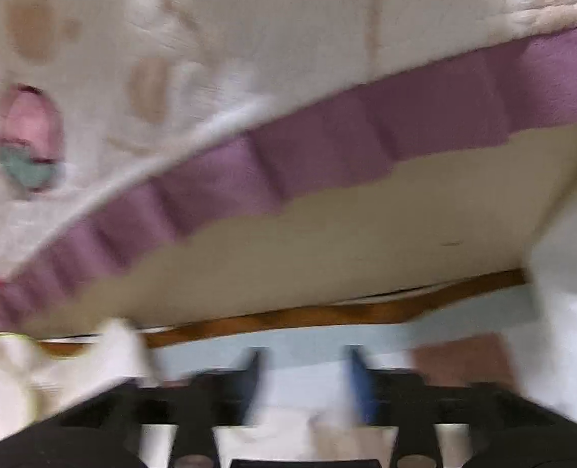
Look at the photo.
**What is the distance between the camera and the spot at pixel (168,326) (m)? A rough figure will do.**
0.29m.

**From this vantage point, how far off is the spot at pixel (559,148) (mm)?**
182mm.

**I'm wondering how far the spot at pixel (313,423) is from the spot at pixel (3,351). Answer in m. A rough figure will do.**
0.27m.

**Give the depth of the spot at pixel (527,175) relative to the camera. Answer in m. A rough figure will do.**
0.20m.

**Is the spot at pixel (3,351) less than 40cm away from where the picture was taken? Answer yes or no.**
Yes.

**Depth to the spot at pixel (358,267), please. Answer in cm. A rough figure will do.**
25cm.

